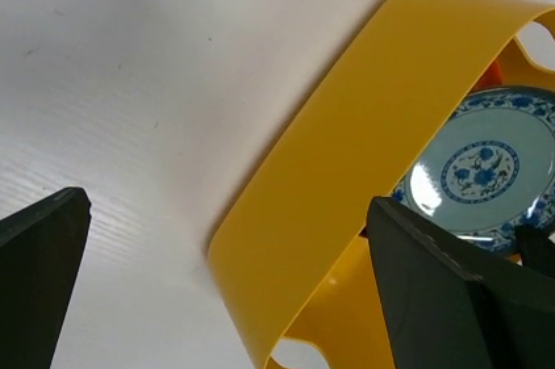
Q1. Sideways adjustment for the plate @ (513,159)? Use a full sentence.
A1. Laterally, the plate @ (513,159) lies away from the gripper tips by 0.191 m to the right.

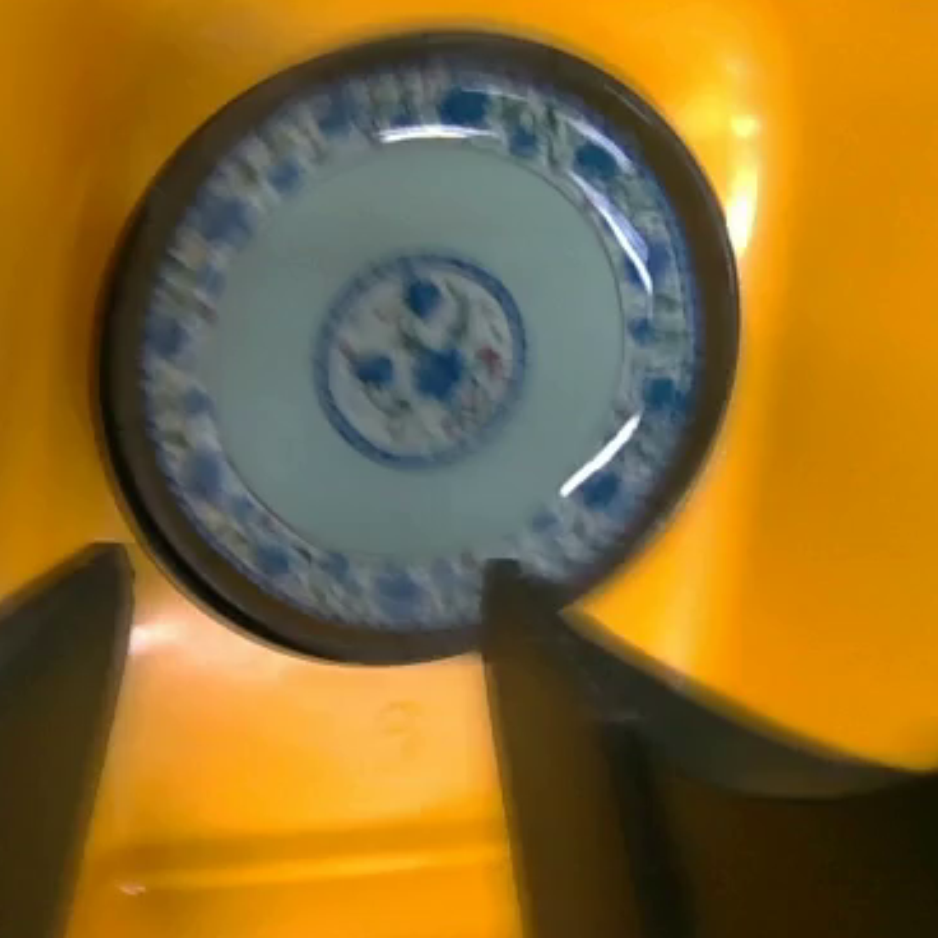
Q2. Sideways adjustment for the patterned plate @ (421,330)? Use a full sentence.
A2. Laterally, the patterned plate @ (421,330) lies away from the gripper tips by 0.025 m to the right.

